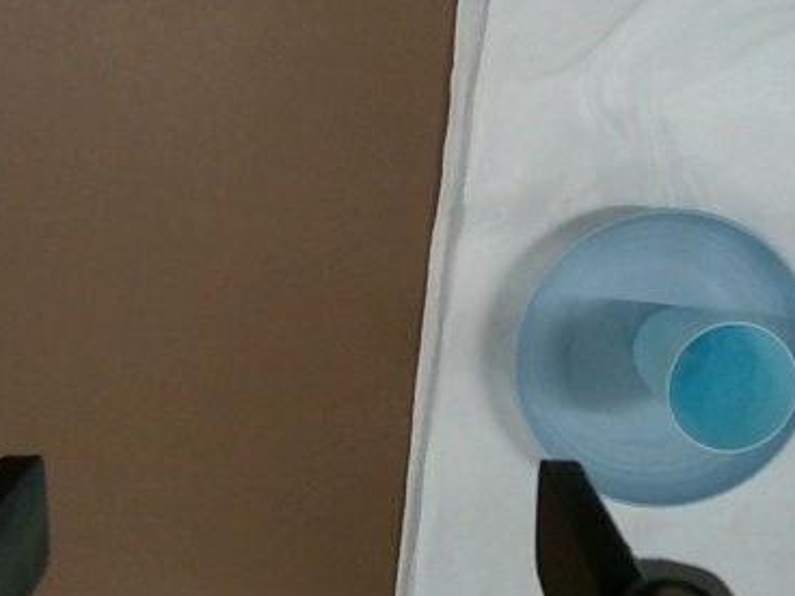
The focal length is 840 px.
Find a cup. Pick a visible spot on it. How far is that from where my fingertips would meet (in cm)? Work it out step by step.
Where the fingertips would meet: at (291, 509), depth: about 16.4 cm
Cup: at (718, 368), depth: about 52.8 cm
Ahead = object depth - fingertip depth = 52.8 - 16.4 = 36.4 cm
Right of the fingertips: about 24.8 cm
Down from the fingertips: about 4.9 cm
Total distance = sqrt(ahead^2 + right^2 + down^2) = sqrt(36.4^2 + 24.8^2 + 4.9^2) = 44.3 cm
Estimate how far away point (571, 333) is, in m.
0.55
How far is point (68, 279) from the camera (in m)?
0.56
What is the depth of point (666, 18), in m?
0.54
